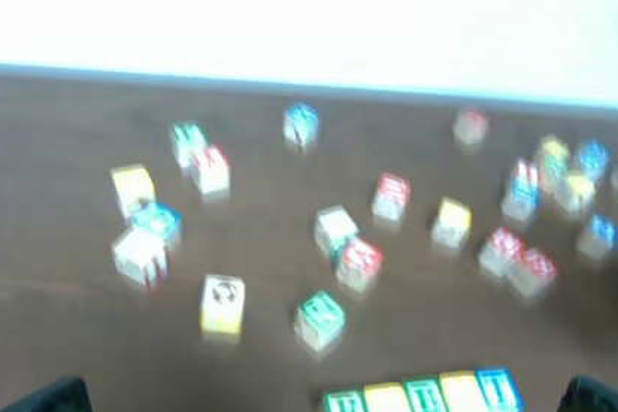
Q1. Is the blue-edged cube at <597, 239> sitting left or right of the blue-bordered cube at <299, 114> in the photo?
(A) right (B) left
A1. A

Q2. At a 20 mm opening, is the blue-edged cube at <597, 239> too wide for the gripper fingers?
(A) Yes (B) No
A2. A

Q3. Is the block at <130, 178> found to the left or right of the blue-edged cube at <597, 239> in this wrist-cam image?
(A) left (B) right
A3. A

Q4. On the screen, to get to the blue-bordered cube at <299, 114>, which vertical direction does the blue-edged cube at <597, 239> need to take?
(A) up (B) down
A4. A

